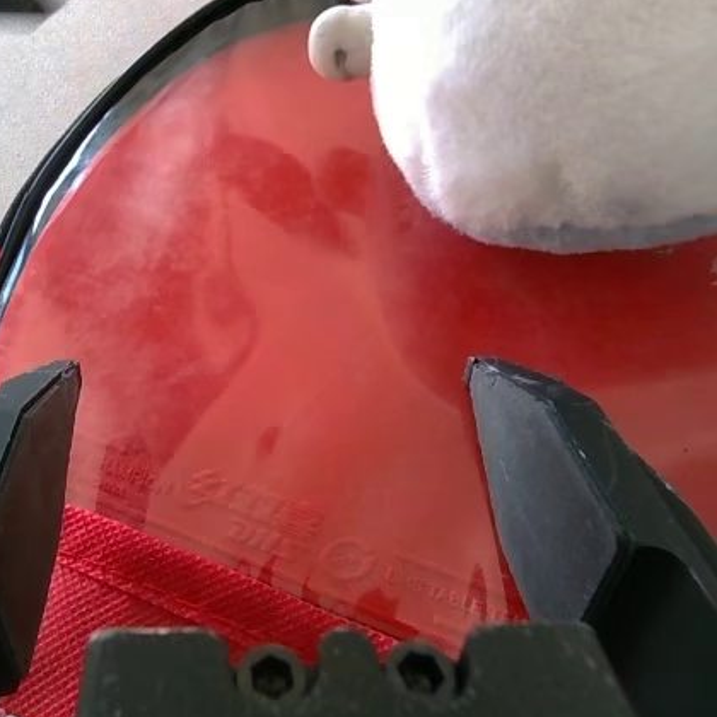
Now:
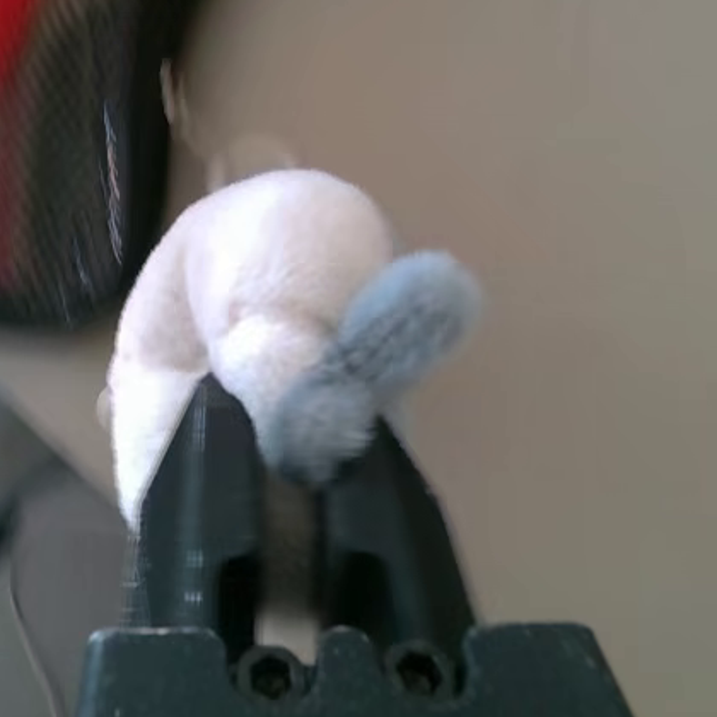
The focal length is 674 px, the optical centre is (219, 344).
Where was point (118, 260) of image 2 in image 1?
out of view
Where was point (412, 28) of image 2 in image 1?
out of view
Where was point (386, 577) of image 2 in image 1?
on the gripper
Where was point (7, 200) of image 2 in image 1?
out of view
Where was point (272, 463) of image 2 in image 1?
moved
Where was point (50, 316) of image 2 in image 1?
out of view
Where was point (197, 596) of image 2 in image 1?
on the gripper
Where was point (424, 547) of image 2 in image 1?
on the gripper
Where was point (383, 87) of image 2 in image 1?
out of view
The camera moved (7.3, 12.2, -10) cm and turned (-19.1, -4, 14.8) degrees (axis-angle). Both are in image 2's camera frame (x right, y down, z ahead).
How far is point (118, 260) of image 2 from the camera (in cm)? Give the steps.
Same point in image 1: out of view, so can't triangulate
Depth: about 19.0 cm
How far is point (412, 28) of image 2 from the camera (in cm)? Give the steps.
Same point in image 1: out of view, so can't triangulate
Depth: about 18.1 cm
